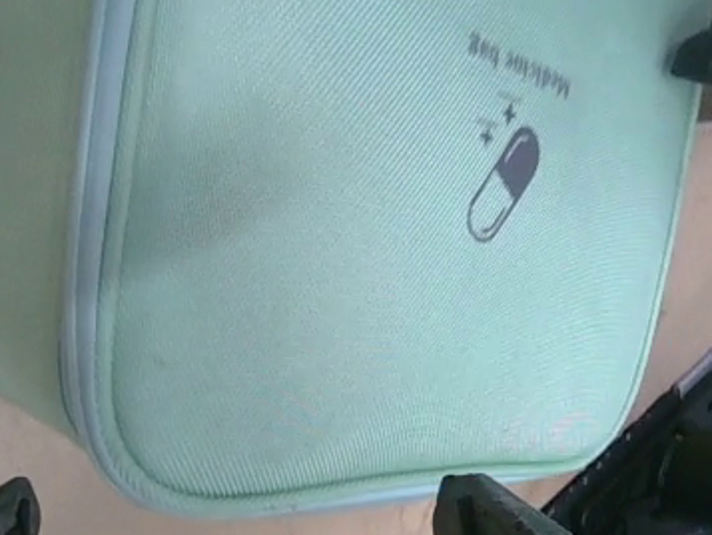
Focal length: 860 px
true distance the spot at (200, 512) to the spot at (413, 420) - 3.1 in
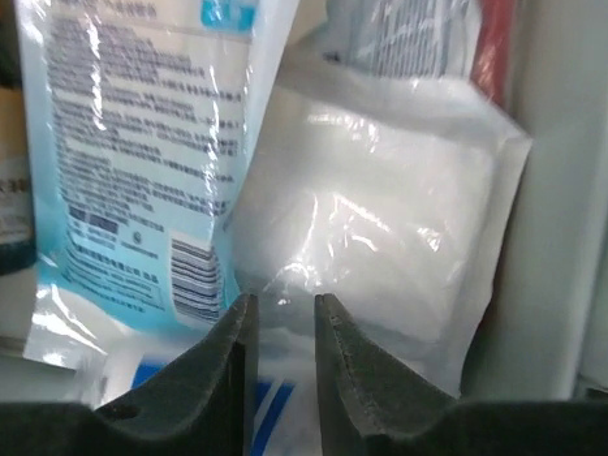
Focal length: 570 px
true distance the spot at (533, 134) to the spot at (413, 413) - 4.7 in
